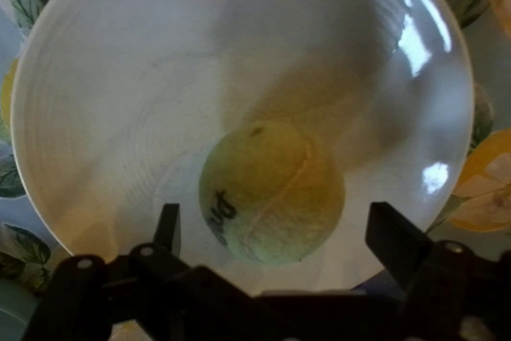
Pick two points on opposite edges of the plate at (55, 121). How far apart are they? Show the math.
Real size ≈ 21.1 cm
Edge pixels: (13, 146), (468, 146)
Size in the image = 468 - 13 = 455 px
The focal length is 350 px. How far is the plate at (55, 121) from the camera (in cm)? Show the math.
Distance from the camera = focal length × real size / size in the image = 350 × 21.1 / 455 = 16.2 cm
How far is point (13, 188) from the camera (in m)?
0.21
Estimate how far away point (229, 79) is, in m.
0.17
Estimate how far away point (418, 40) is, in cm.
14.6
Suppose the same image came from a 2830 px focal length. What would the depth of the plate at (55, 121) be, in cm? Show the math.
Distance from the camera = focal length × real size / size in the image = 2830 × 21.1 / 455 = 131.2 cm
